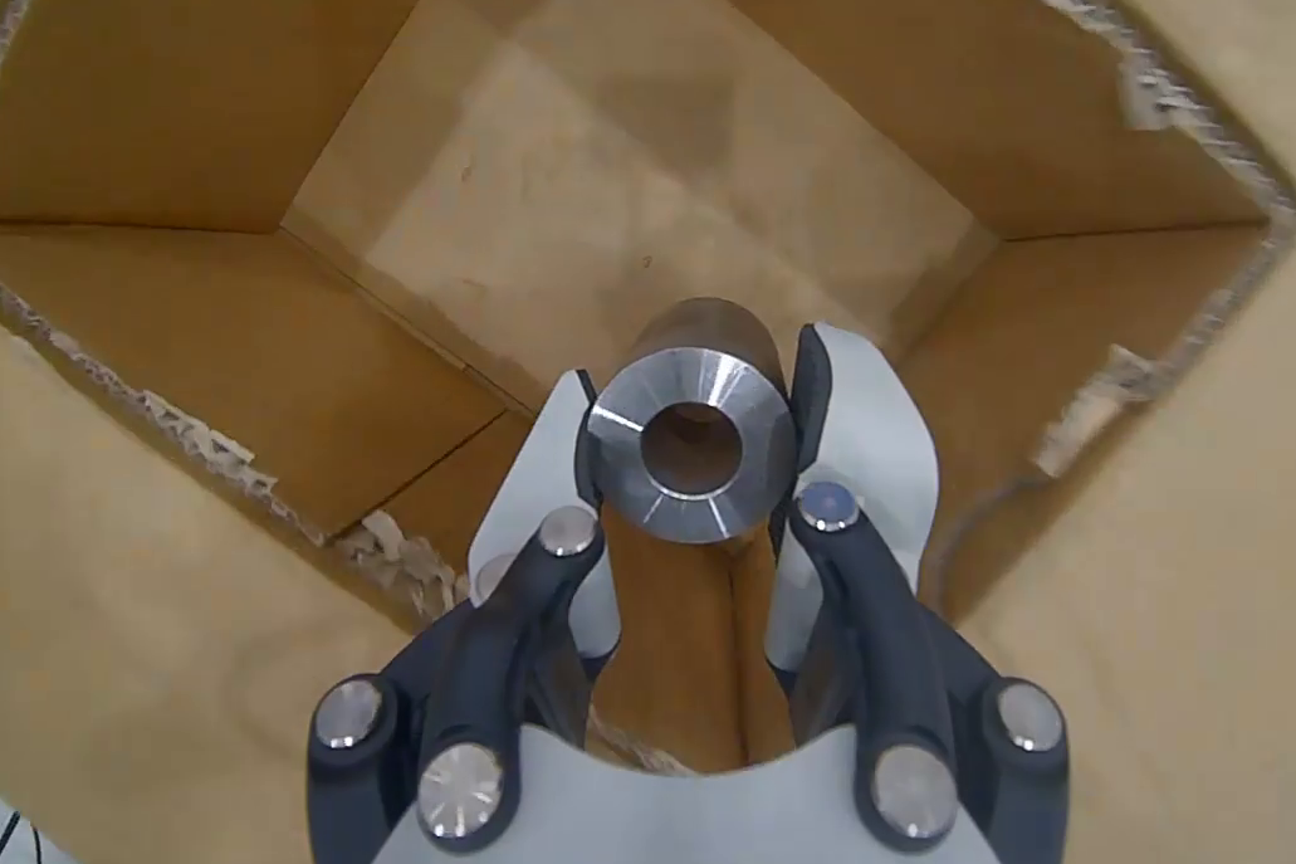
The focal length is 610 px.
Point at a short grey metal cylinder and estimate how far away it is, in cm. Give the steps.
Location: (691, 429)
Edge pixels: (595, 444), (787, 402)
Span in the image = √((787 - 595)² + (444 - 402)²) = 197 px
Physical span ≈ 3.4 cm
Depth = focal length × physical span / span in the image = 610 × 3.4 / 197 = 10.5 cm
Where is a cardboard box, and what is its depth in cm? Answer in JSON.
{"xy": [367, 50], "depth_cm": 27.1}
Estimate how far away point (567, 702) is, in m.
0.080
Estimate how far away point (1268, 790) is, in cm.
16.3
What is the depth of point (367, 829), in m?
0.061
